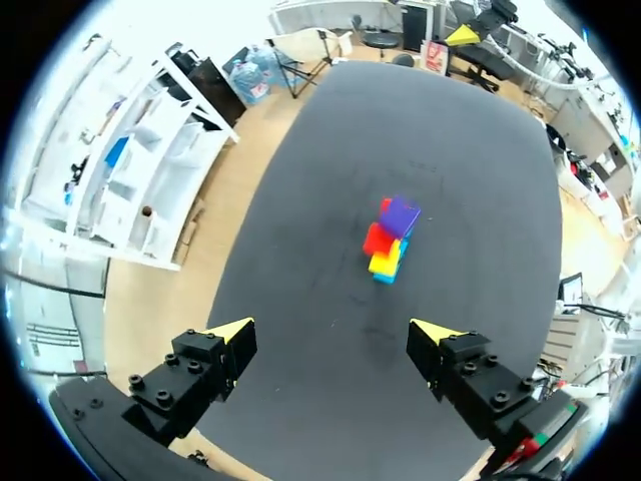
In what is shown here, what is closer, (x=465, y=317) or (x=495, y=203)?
(x=465, y=317)

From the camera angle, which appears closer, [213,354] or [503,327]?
[213,354]

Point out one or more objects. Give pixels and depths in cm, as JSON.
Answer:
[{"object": "tower", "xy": [391, 241], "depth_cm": 21.9}]

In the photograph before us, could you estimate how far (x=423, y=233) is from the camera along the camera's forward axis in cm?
32.5

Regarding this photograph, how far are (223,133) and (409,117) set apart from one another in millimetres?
1455

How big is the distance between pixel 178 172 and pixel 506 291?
1913 mm

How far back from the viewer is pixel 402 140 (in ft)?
1.212

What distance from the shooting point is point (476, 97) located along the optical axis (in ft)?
1.185

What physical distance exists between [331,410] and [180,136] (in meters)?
1.708

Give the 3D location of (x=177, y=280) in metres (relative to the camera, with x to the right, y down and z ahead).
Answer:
(-1.137, 0.261, 1.260)

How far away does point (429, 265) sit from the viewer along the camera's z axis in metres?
0.312

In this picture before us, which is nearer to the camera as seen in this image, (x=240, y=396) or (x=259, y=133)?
(x=240, y=396)

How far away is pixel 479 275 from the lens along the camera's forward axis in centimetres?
28.9

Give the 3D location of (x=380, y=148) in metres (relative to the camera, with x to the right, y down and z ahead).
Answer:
(0.097, -0.188, 0.374)

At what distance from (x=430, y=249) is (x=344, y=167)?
0.701 feet

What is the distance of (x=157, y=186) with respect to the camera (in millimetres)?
1243

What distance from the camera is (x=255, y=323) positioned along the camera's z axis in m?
0.348

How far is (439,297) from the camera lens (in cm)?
29.8
